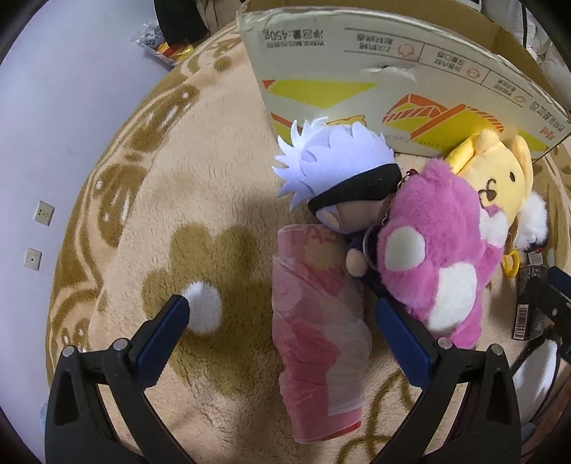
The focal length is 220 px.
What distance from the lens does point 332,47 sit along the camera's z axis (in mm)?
69

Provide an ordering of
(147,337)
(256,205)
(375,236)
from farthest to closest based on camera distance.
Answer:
(256,205), (375,236), (147,337)

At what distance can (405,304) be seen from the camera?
86 millimetres

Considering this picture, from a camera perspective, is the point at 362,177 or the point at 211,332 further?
the point at 211,332

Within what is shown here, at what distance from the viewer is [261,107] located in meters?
0.18

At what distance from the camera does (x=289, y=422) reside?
104mm

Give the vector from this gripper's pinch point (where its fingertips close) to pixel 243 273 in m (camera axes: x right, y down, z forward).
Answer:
(-0.025, -0.008, 0.011)

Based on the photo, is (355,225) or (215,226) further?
(215,226)

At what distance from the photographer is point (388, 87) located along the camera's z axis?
0.286 feet

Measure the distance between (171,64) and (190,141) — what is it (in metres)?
1.04

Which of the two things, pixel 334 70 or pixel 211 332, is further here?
pixel 211 332

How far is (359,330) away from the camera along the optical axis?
0.11 metres

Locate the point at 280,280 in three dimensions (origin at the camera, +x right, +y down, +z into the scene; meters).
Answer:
(-0.001, 0.027, 0.122)

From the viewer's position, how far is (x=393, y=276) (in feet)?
0.27

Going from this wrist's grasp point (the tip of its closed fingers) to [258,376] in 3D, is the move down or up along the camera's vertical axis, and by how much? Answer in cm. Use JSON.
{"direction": "down", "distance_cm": 5.6}

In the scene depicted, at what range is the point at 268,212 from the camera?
5.95 inches

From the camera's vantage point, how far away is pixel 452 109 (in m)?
0.09

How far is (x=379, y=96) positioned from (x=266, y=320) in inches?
5.84

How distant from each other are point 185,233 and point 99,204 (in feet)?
0.50

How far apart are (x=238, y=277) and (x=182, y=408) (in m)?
0.12

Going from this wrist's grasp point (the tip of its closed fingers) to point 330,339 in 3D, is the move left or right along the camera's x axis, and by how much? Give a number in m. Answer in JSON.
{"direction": "right", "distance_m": 0.026}

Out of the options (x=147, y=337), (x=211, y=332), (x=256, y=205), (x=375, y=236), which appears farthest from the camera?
(x=256, y=205)

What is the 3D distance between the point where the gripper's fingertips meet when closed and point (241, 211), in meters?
0.06

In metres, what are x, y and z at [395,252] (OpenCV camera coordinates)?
(0.045, 0.008, 0.079)

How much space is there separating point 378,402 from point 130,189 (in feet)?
0.94

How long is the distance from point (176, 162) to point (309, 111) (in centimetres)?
12.6

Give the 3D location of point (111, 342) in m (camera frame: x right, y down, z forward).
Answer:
(-0.155, 0.099, 0.136)
